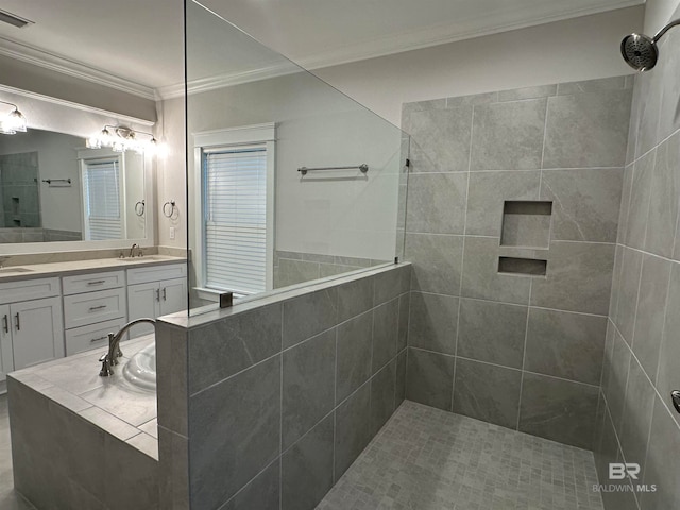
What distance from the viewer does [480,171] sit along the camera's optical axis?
7.09 feet

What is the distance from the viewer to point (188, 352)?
2.93ft

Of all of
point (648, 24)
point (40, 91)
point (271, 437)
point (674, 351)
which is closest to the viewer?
point (674, 351)

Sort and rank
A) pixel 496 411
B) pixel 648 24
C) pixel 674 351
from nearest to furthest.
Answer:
pixel 674 351 < pixel 648 24 < pixel 496 411

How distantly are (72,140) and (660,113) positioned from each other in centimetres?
407

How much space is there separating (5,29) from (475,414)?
4.27 m

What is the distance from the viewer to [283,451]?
1.29 meters

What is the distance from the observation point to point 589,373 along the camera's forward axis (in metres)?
1.98

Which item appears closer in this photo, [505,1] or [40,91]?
[505,1]

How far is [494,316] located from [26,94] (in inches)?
154

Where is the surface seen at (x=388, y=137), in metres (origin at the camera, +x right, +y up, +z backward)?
(0.32, 0.78, -2.29)

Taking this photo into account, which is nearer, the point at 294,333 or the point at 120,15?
the point at 294,333

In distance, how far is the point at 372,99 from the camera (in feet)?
8.45

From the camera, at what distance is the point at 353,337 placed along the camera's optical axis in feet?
5.64

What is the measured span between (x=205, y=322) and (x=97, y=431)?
0.63 m

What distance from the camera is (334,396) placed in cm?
161

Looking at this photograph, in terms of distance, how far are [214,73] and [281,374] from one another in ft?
3.91

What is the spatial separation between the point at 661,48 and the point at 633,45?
372mm

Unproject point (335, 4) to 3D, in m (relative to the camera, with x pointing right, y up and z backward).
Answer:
(-0.03, 1.49, -2.06)

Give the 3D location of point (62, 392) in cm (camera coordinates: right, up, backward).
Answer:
(-108, -53, -134)

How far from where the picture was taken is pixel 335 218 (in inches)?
85.4

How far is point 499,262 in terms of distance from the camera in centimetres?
219

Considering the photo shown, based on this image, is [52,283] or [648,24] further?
[52,283]
